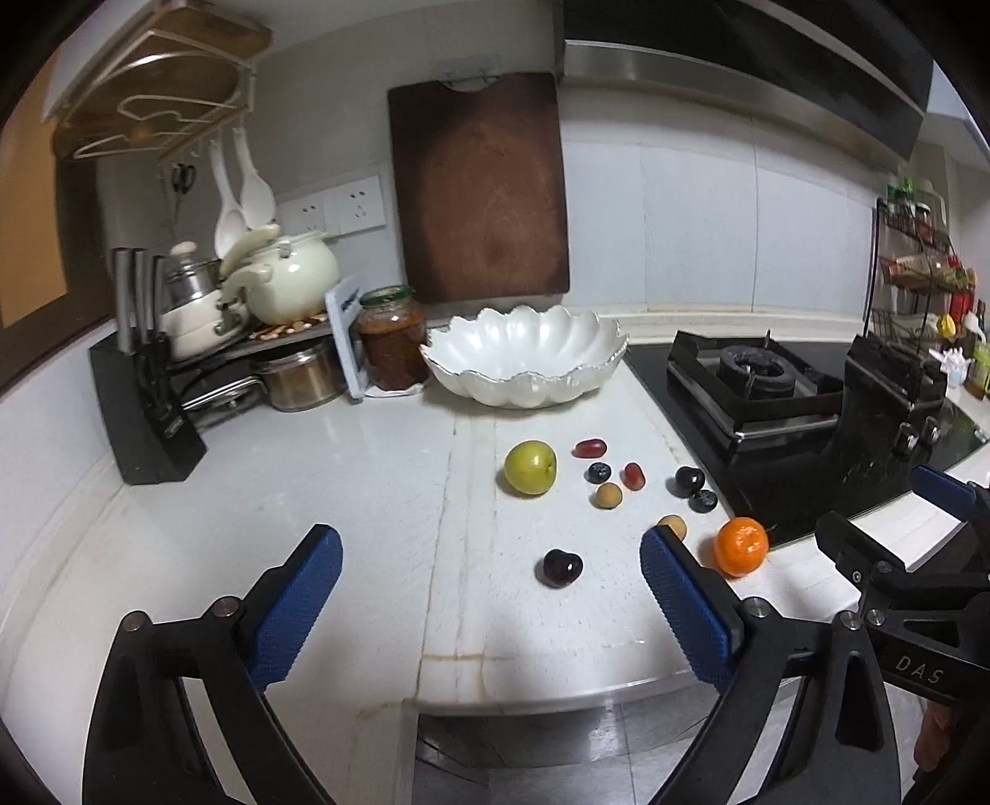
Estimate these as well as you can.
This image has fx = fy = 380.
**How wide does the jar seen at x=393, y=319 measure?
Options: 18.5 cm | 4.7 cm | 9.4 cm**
9.4 cm

